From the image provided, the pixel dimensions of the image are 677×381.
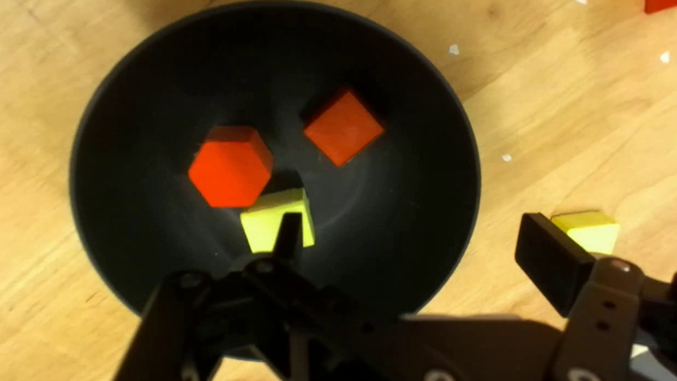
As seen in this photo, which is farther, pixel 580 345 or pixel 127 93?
pixel 127 93

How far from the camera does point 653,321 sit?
11.2 cm

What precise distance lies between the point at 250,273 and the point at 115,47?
150mm

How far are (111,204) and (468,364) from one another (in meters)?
0.161

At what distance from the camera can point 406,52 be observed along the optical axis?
15.0 centimetres

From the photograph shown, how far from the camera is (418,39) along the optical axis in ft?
0.697

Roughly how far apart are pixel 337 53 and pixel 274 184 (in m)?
0.084

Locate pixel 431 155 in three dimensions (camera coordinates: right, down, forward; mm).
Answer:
(48, -18, 206)

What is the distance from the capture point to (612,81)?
0.781 ft

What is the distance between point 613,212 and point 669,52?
0.107 metres

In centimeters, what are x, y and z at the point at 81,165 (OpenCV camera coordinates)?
(-9.7, -1.0, 15.3)

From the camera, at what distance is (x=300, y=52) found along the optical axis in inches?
7.65

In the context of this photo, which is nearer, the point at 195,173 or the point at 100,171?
the point at 100,171

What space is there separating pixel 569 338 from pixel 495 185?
193 mm

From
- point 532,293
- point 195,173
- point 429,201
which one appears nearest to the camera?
point 195,173

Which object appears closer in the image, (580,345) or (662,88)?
(580,345)

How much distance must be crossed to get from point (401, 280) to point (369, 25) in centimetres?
13.8

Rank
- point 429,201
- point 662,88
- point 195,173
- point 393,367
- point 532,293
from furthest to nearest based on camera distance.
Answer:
point 532,293 → point 662,88 → point 429,201 → point 195,173 → point 393,367

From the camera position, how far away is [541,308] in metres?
0.313

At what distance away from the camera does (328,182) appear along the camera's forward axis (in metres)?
0.237

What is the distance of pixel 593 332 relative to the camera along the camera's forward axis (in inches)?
3.19

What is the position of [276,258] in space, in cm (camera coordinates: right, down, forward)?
(-1.8, 2.0, 12.0)

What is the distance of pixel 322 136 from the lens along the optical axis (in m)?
0.207
